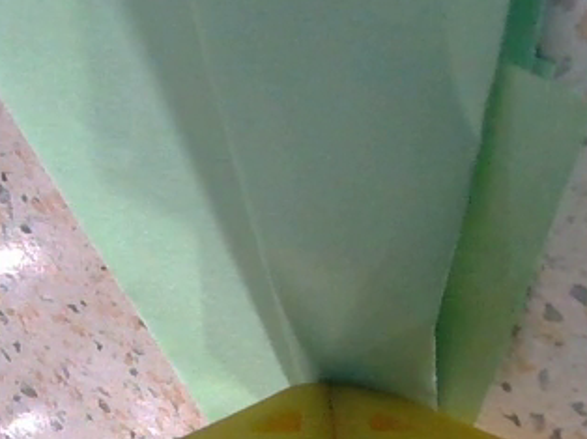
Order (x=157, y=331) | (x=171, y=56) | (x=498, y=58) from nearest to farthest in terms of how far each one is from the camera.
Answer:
(x=498, y=58) < (x=171, y=56) < (x=157, y=331)

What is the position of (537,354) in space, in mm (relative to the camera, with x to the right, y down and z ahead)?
(25, 14, 75)

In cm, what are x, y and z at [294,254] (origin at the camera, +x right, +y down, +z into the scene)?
(0.0, 0.4, 8.8)

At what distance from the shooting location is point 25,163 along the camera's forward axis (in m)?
0.109

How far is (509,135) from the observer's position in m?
0.066

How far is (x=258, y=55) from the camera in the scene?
78mm

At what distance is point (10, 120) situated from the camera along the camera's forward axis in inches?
4.19

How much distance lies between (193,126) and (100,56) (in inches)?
0.62

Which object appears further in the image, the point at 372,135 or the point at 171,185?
the point at 171,185

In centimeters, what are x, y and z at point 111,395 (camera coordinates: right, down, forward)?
(-3.0, 2.8, 12.4)

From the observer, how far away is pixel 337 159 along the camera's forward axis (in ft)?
0.258

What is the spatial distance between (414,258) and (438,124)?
0.016 m

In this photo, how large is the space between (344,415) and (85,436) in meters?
0.070

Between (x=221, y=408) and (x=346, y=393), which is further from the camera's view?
(x=221, y=408)

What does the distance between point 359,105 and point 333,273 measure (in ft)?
0.070

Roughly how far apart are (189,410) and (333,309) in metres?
0.038

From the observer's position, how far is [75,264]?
0.371ft

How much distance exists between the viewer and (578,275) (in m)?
0.069

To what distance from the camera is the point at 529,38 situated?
2.40 inches

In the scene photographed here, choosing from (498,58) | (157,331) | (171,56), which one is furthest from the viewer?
(157,331)

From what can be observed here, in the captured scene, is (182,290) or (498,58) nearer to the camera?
(498,58)

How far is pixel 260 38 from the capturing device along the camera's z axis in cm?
7.7

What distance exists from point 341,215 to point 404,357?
0.060ft
